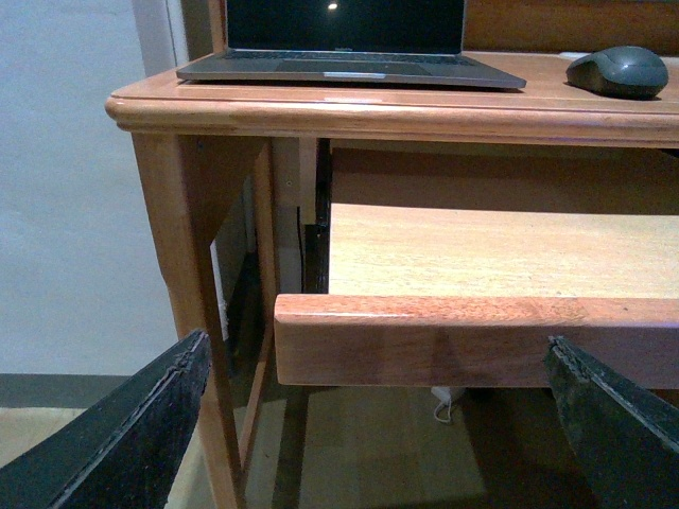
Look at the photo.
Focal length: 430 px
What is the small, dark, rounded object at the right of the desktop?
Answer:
It is a computer mouse.
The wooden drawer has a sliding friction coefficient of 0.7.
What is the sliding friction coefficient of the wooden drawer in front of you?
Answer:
0.7
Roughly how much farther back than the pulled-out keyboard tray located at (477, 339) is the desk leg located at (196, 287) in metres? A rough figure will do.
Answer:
0.20 m.
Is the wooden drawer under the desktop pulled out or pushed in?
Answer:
Pulled out
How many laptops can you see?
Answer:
There is one laptop.
